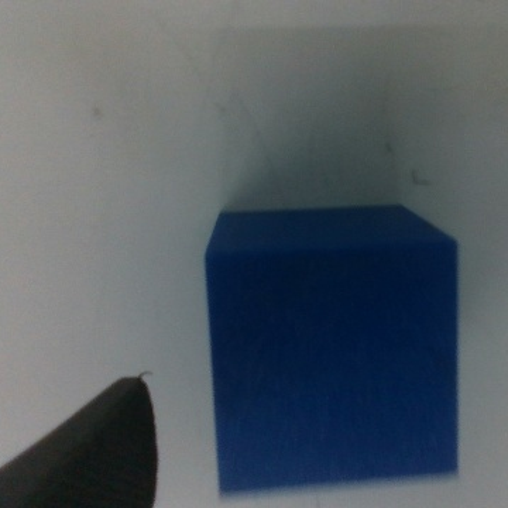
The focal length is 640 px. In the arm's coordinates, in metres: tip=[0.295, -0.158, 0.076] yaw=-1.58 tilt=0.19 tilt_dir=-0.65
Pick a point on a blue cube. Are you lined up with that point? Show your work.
Blue cube: pixel (332, 346)
Spot straight below the gripper: (354, 406)
Offset right in the image ≈ -0.004 m
Offset up in the image ≈ 0.013 m
Image right, in the arm's axes = (cos(yaw), sin(yaw)) = (cos(-1.58), sin(-1.58)) = (-0.009, -1.000)
Image up, in the arm's axes = (-sin(yaw), cos(yaw)) = (1.000, -0.009)
Move = offset right × image right + offset up × image up = -0.004 × (-0.009, -1.000) + 0.013 × (1.000, -0.009) = (0.013, 0.004) m
Target = tip + move = (0.295, -0.158) + (0.013, 0.004) = (0.308, -0.154) m
Distance to move = √(0.013² + 0.004²) = 0.014 m
Lined up (within 0.02 m)? 0.014 < 0.02, so yes
